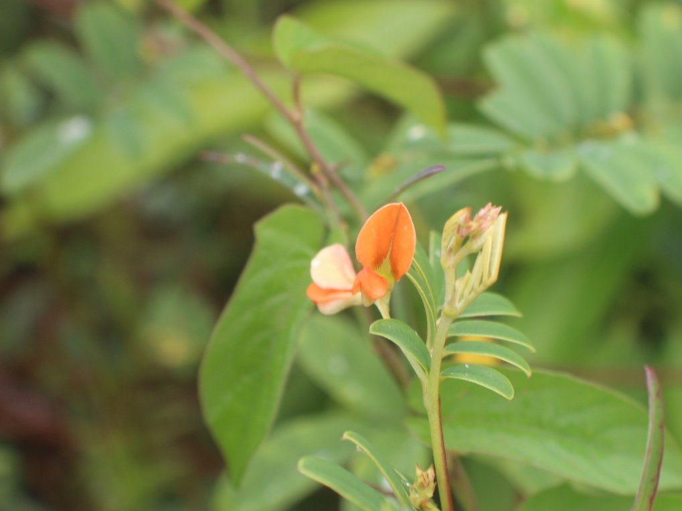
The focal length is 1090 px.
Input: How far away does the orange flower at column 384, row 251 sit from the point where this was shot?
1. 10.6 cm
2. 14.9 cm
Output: 2.
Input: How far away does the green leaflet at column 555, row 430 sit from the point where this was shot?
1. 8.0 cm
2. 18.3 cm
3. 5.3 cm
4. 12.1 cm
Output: 2.
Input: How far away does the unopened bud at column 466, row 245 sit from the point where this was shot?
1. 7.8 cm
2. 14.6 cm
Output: 2.
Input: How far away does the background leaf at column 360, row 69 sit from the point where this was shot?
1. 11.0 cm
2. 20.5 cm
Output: 2.
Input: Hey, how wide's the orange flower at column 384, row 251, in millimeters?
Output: 8 mm
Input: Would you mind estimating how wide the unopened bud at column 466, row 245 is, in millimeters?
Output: 8 mm
